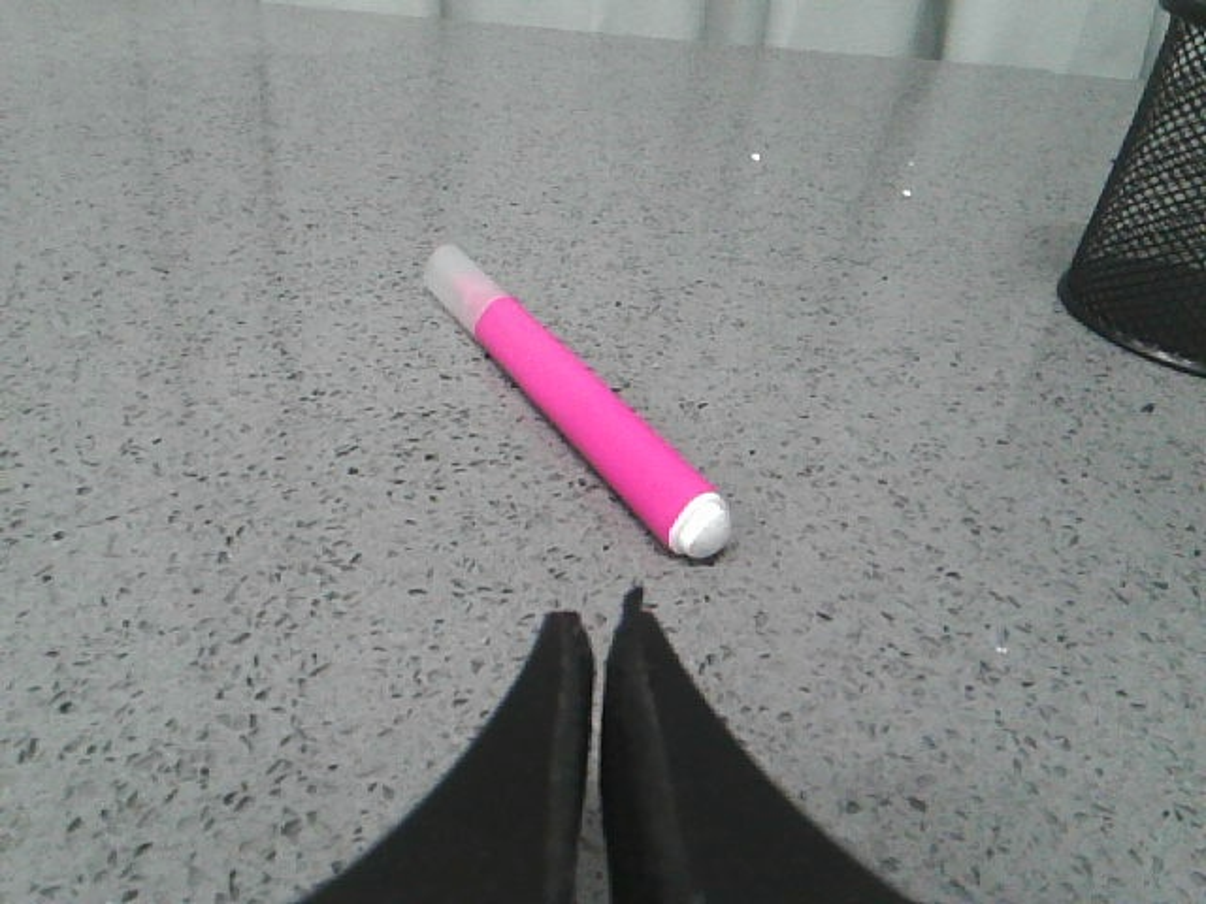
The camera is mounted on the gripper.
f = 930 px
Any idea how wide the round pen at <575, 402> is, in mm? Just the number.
16

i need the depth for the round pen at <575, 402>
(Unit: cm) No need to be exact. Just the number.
22

